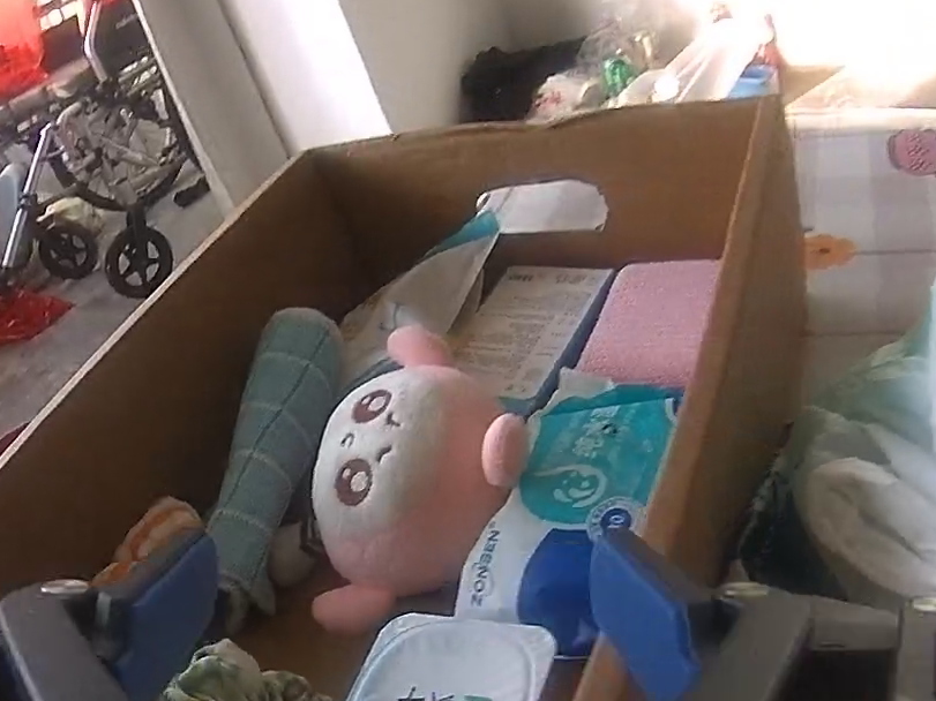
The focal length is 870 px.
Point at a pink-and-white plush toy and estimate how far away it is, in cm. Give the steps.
Position in the image: (422, 454)
Edge pixels: (319, 621), (467, 376)
Apparent span = sqrt((467 - 319)**2 + (621 - 376)**2) = 286 px
Physical span ~ 12.5 cm
Distance from the camera = focal length * physical span / apparent span = 870 * 12.5 / 286 = 38.0 cm
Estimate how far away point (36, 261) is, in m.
2.217
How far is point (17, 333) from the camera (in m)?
2.062
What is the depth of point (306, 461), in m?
0.429
